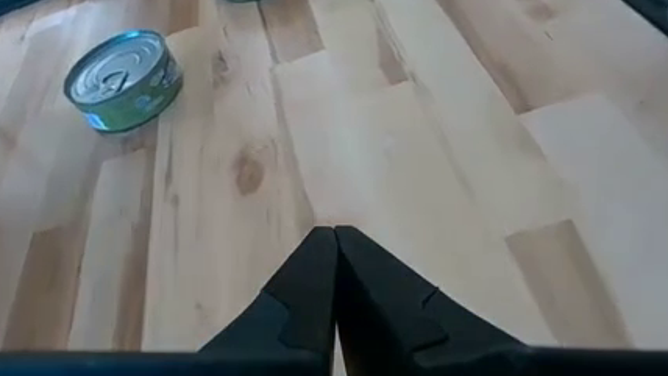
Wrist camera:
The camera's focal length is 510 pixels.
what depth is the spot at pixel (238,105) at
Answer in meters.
0.348 meters
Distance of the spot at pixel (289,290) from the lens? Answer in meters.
0.074 meters
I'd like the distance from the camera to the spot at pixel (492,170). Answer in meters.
0.263 meters
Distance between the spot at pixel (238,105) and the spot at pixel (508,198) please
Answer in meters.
0.190 meters
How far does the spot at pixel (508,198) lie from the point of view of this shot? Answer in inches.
9.9 inches
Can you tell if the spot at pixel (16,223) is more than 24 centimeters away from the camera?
yes
